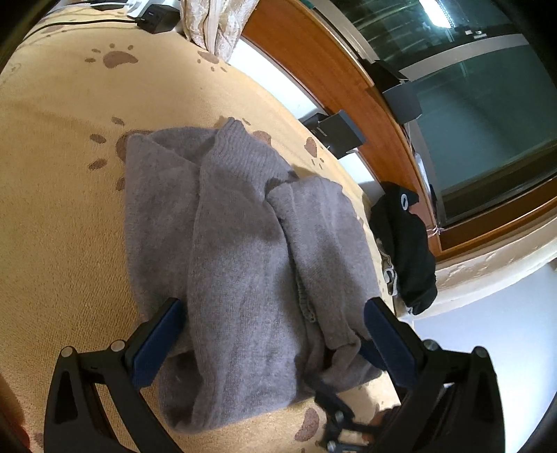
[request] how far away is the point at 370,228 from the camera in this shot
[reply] about 0.467 m
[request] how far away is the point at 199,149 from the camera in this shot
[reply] about 0.157 m
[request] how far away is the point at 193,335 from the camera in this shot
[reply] about 0.104 m
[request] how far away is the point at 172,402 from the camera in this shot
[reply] about 0.085 m
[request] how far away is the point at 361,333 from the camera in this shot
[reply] about 0.171 m
